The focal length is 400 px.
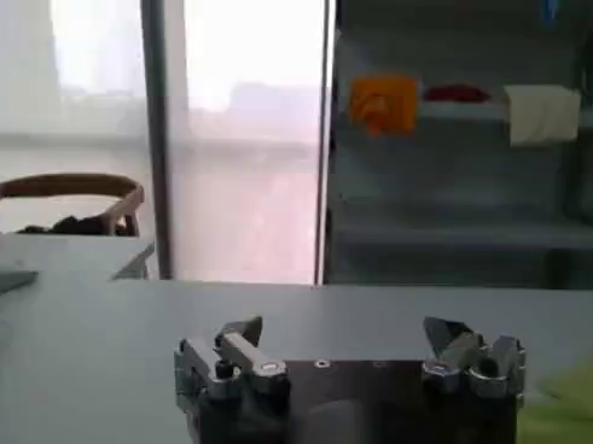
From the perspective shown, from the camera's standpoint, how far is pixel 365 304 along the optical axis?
55.8 cm

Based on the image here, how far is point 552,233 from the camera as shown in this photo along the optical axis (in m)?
1.155

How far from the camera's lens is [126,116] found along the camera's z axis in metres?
1.705

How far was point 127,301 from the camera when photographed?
55.8cm

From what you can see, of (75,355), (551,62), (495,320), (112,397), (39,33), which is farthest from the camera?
(39,33)

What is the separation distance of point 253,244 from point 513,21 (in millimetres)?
1306

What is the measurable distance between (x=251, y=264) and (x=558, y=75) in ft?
4.657

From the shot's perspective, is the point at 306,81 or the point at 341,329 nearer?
the point at 341,329

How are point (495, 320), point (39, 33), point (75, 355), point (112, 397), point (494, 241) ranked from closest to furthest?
point (112, 397) → point (75, 355) → point (495, 320) → point (494, 241) → point (39, 33)

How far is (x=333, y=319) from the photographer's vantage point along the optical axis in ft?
1.692

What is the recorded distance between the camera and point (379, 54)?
4.557 feet

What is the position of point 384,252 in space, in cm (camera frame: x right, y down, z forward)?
(33.8, 11.8, 150.7)

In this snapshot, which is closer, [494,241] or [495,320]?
[495,320]

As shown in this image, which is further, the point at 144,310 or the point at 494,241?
the point at 494,241

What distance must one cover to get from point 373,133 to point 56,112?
1387 mm

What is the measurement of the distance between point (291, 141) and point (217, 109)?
12.85 inches

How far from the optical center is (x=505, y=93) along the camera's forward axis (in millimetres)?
1057

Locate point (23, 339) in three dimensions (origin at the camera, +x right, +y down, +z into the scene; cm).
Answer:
(-30.8, 13.3, 46.5)

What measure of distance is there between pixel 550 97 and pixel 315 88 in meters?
0.836

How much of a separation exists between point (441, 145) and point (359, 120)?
52.0 centimetres

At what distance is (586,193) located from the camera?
1.386 m

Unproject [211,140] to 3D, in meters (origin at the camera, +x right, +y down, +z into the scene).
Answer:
(-0.348, -0.338, 1.684)

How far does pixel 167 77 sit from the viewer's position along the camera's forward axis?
1.641 meters
